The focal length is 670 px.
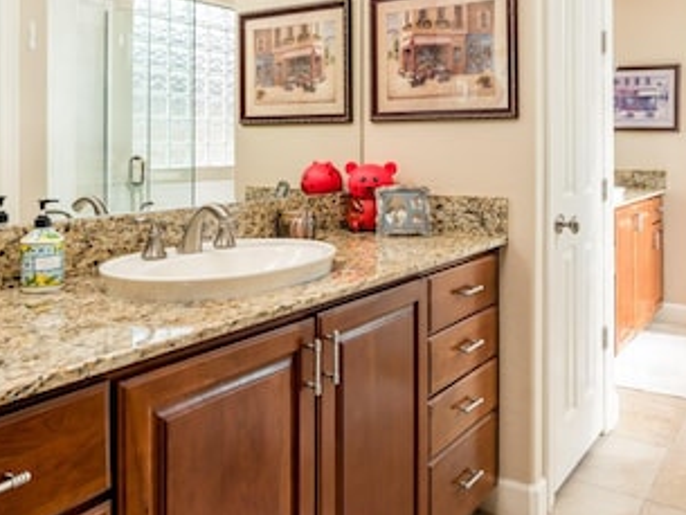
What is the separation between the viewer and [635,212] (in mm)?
3648

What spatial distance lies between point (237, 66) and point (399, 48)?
563 millimetres

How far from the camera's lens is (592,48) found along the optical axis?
2.43 metres

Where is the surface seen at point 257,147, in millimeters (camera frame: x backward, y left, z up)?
(-2133, 270, 360)

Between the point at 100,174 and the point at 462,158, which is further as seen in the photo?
the point at 462,158

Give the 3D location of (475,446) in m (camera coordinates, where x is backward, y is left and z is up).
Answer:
(-2.03, -0.40, -0.55)

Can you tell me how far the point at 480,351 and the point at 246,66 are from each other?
1141 mm

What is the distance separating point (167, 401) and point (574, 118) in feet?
5.81

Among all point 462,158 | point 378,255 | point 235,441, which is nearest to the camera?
point 235,441

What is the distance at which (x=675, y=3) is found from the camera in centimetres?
409

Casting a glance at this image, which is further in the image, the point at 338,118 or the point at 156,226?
the point at 338,118

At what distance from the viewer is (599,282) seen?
260 cm

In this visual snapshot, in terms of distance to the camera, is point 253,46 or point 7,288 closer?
point 7,288

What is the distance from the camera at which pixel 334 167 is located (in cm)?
230

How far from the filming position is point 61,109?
1.53m

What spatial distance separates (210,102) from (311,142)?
429mm

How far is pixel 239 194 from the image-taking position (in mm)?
2072

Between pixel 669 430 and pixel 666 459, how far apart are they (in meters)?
0.28

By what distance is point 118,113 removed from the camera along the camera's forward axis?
5.48 ft

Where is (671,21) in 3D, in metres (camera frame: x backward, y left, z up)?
(-4.12, -2.16, 1.55)

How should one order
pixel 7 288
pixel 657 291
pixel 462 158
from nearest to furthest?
pixel 7 288 → pixel 462 158 → pixel 657 291

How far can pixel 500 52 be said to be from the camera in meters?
2.00

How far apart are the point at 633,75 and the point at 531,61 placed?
2.76m
